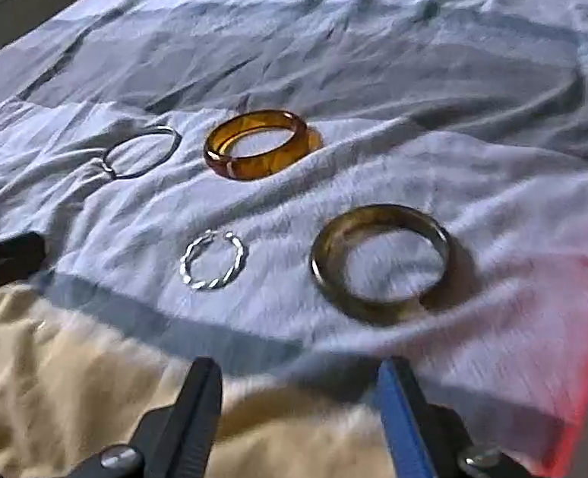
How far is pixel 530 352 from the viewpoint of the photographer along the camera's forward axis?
0.19m

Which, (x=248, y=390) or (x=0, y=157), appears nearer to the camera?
(x=248, y=390)

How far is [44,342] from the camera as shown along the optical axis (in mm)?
239

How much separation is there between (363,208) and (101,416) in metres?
0.18

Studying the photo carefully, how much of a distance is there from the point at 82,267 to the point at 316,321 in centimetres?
16.4

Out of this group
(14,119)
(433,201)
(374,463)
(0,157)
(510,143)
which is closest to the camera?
(374,463)

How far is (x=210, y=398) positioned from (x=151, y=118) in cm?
34.6

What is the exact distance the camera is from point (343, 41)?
16.87 inches

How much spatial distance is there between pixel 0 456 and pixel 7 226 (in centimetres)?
20.1

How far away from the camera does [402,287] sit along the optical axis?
8.92 inches

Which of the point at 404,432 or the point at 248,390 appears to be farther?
the point at 248,390

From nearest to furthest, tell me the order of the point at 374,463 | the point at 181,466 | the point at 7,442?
the point at 181,466 < the point at 374,463 < the point at 7,442

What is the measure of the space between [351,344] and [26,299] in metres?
0.21

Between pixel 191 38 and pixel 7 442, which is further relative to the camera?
pixel 191 38

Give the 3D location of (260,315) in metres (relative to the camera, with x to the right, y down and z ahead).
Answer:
(-0.017, 0.038, 0.230)

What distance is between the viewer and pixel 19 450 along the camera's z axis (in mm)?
191

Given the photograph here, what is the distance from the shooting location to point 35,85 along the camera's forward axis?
0.51 m

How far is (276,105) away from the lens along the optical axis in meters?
0.36

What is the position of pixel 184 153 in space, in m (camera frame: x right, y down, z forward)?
(-0.083, -0.064, 0.343)

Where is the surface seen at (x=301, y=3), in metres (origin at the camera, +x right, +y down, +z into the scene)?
(0.009, -0.295, 0.533)

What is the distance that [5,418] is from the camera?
203 mm

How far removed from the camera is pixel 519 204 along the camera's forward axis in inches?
9.93
